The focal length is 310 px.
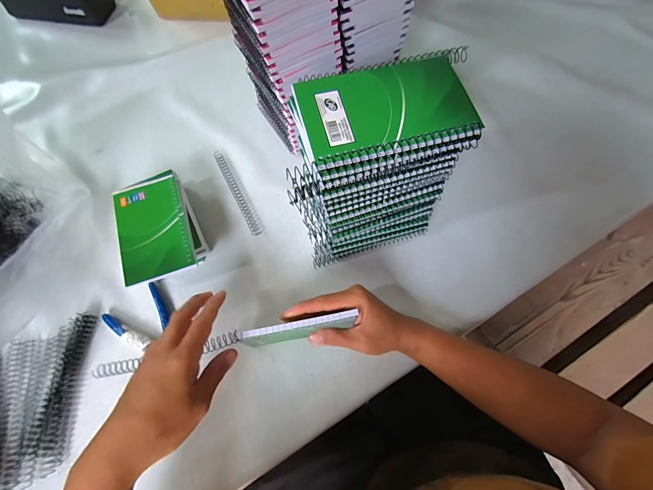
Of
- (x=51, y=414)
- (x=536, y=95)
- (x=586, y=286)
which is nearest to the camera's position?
(x=51, y=414)

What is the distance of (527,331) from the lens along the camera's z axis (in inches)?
38.25

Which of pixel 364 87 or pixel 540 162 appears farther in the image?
pixel 540 162

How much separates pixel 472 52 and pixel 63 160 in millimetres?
732

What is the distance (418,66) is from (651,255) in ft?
4.266

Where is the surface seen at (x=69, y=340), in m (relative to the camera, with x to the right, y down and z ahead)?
(-0.315, 0.116, 0.378)

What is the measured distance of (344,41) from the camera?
37.5 centimetres

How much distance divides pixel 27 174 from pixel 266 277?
360 mm

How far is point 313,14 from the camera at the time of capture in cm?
31.7

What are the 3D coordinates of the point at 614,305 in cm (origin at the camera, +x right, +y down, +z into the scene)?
(91.1, 19.1, 97.7)

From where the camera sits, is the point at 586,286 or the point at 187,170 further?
the point at 586,286

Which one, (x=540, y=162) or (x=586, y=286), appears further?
(x=586, y=286)

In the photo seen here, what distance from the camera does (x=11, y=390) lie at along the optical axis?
0.362 metres

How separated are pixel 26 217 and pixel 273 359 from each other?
1.389ft

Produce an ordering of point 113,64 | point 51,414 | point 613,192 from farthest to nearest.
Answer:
point 113,64 > point 613,192 > point 51,414

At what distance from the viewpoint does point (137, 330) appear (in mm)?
382

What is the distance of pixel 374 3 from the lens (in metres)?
0.348

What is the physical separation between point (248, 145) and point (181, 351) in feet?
1.099

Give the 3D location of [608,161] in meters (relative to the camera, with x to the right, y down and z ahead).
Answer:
(0.419, -0.124, 0.459)

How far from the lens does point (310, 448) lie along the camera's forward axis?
454 mm

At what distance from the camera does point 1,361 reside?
1.225 feet

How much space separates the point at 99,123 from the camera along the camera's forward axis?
1.692 feet

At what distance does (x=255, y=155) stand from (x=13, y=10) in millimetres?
618
